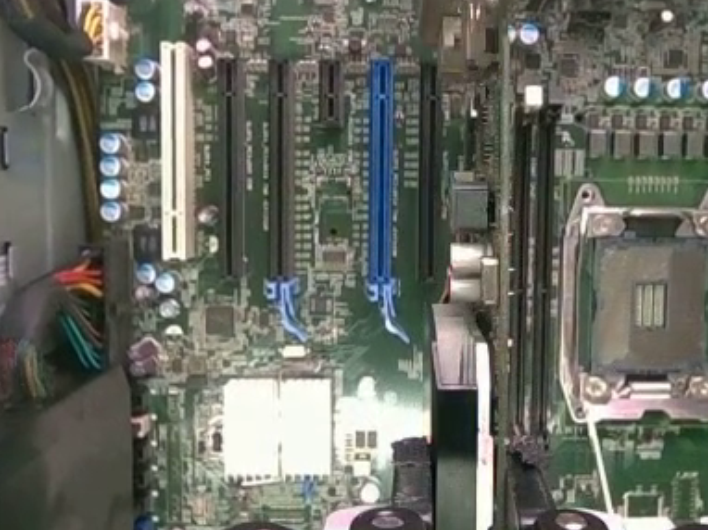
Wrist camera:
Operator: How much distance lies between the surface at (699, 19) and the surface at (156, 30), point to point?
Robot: 22.5 cm
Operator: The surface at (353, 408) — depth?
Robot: 31.5 cm
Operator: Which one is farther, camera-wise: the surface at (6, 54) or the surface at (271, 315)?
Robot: the surface at (271, 315)
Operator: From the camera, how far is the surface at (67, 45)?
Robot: 25.4 cm
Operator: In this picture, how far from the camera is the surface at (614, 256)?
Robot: 30.0 cm
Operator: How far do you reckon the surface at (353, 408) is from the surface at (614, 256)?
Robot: 12.8 cm
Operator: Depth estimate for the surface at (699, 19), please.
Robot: 28.9 cm
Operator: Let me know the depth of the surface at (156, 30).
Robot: 30.2 cm
